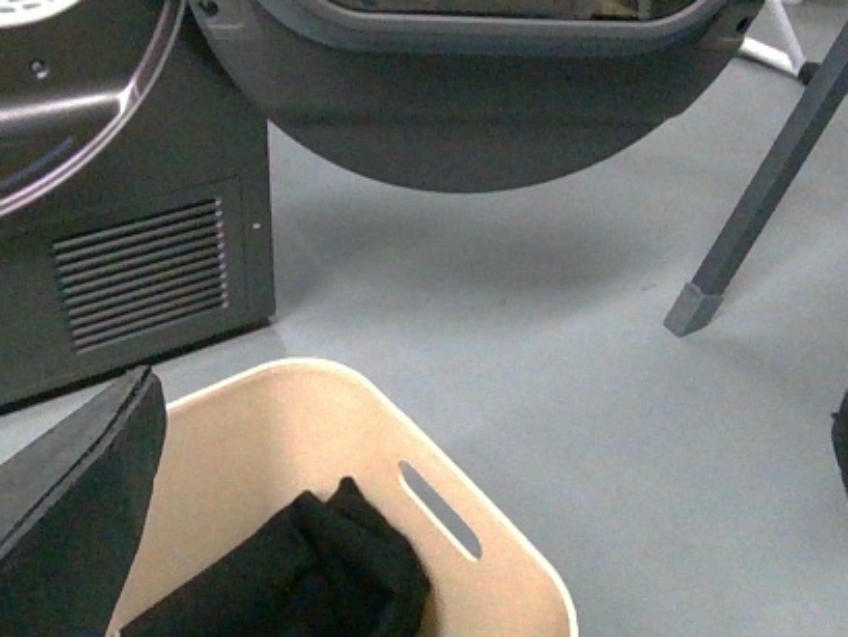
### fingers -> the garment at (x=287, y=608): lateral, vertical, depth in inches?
3.4 to the left, 14.1 down, 9.2 forward

